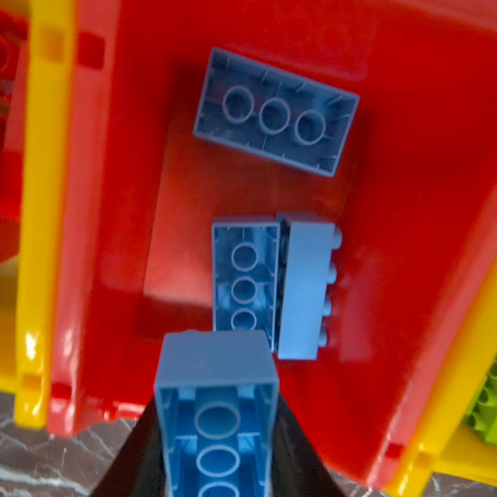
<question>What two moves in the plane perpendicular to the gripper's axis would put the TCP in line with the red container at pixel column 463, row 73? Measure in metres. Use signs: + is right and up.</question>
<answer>[0.075, 0.094]</answer>
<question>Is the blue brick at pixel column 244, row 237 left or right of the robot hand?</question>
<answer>right</answer>
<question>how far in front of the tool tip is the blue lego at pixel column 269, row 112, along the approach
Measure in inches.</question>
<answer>2.9</answer>
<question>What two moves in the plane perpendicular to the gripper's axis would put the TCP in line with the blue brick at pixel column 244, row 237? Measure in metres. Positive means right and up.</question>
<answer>[0.015, 0.034]</answer>
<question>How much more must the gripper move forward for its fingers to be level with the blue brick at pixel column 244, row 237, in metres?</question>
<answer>0.056</answer>
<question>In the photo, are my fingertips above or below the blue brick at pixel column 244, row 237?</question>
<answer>below</answer>
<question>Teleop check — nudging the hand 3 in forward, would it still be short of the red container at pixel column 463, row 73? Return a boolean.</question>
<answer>false</answer>
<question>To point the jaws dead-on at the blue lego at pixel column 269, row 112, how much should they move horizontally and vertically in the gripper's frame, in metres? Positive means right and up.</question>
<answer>[0.025, 0.082]</answer>
